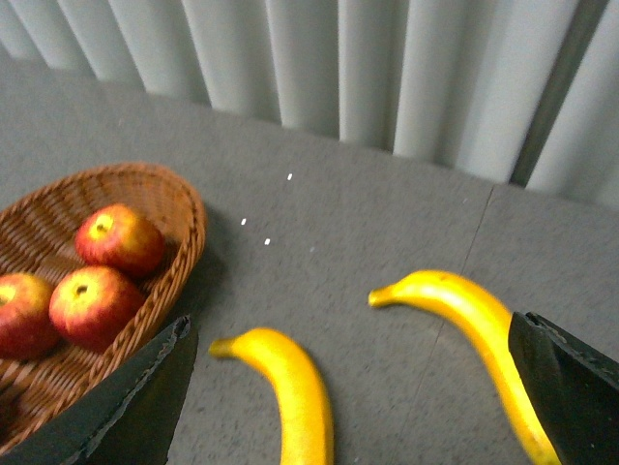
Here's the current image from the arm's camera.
Between the spot at (104, 188) and the spot at (556, 65), the one that comes first in depth is the spot at (556, 65).
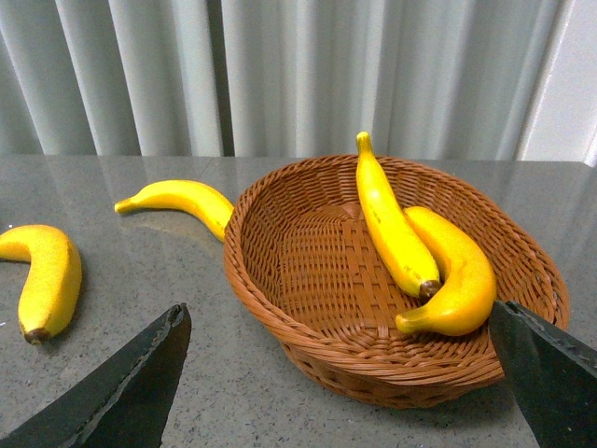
Between the spot at (442, 57) and the spot at (434, 419), the one that comes first in depth is the spot at (434, 419).
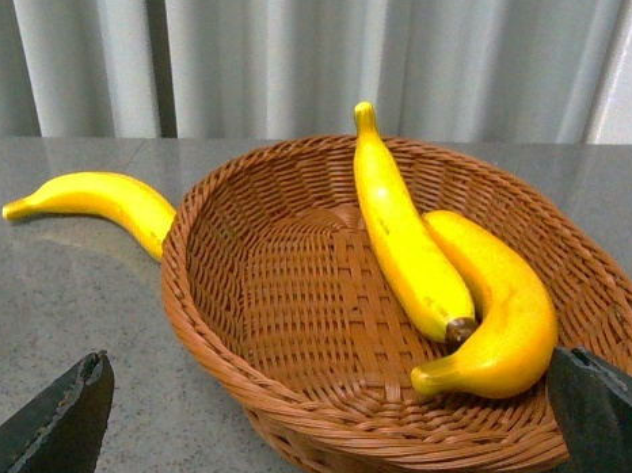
Between the spot at (281, 428) and the spot at (92, 149), the one that comes first in depth is the spot at (281, 428).
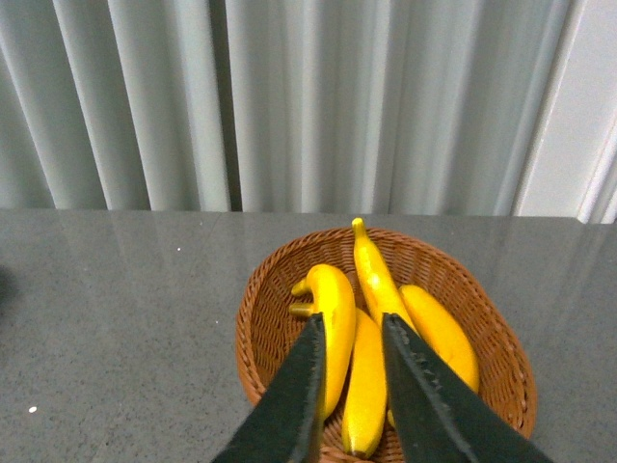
Between the spot at (134, 135) and the spot at (494, 24), the one that comes first in depth is the spot at (494, 24).
